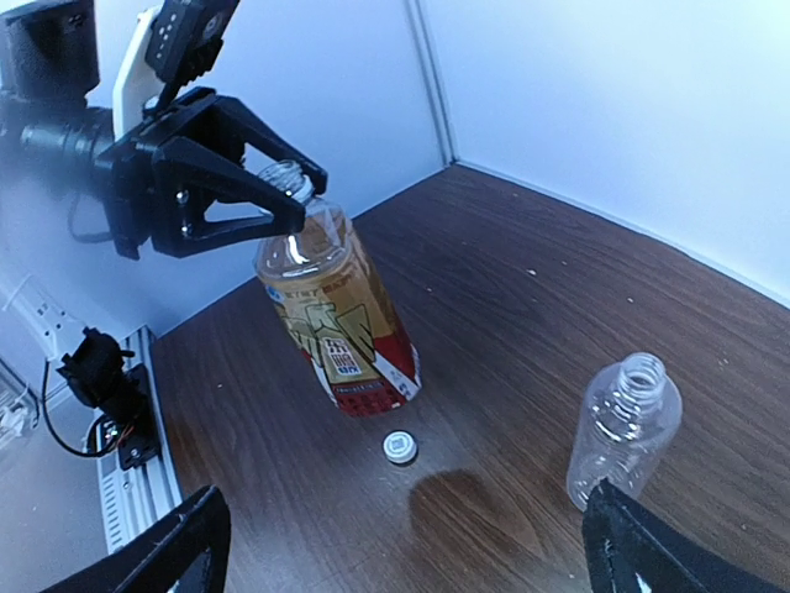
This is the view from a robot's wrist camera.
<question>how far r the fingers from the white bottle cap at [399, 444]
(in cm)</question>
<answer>31.4</answer>
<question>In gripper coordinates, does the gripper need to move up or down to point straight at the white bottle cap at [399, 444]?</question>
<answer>down</answer>
